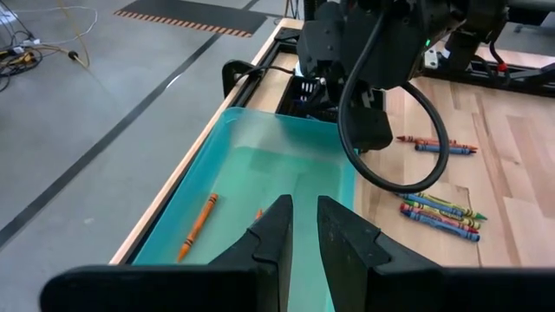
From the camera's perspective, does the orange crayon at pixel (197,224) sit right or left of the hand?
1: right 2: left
2
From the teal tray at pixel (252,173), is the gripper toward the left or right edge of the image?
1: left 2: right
2
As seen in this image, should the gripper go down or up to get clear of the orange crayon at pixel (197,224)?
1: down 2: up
2
